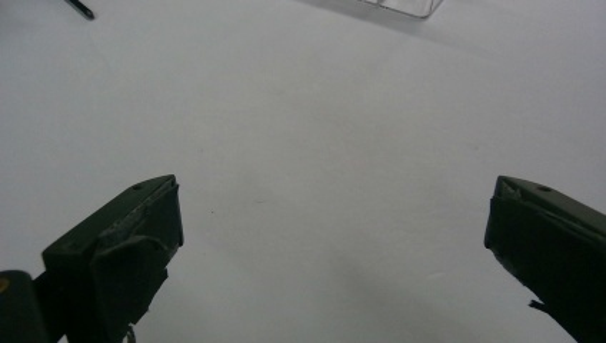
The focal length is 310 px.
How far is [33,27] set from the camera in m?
0.29

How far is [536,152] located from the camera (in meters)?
0.18

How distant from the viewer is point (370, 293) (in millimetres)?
148

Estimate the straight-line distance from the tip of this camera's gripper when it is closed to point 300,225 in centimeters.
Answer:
6.2

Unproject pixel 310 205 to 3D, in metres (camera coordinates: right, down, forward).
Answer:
(0.005, 0.019, 0.174)

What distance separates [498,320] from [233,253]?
129 millimetres

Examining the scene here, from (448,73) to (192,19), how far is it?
0.22m

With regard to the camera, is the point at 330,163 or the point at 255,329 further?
the point at 330,163

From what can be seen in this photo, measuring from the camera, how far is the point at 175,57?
252 mm

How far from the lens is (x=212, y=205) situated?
0.18 metres

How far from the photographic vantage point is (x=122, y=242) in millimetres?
65

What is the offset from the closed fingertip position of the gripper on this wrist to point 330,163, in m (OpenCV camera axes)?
(0.008, -0.011, 0.074)

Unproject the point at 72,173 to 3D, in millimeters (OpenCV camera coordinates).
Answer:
(-149, 2, 200)

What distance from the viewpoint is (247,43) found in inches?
9.95

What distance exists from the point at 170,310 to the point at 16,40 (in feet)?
0.99

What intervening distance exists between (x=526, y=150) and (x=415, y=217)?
0.08 meters

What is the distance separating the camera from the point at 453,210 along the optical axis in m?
0.17

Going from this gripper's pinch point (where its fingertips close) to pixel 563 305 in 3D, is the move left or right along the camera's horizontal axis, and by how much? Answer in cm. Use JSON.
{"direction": "right", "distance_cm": 4.7}

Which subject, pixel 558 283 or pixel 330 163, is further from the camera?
pixel 330 163

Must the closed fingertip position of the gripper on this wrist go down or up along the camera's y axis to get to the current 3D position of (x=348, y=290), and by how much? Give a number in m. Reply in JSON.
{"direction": "down", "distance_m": 0.051}

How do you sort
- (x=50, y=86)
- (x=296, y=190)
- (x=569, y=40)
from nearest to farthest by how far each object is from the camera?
1. (x=296, y=190)
2. (x=569, y=40)
3. (x=50, y=86)

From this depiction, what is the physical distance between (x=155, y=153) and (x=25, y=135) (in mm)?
105

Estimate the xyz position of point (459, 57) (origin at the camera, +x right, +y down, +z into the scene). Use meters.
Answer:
(0.114, -0.082, 0.224)

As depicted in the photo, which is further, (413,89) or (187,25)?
(187,25)

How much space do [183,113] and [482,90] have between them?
205mm

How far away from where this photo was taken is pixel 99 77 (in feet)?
0.81

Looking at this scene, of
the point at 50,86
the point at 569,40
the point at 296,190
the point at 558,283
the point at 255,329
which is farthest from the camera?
the point at 50,86
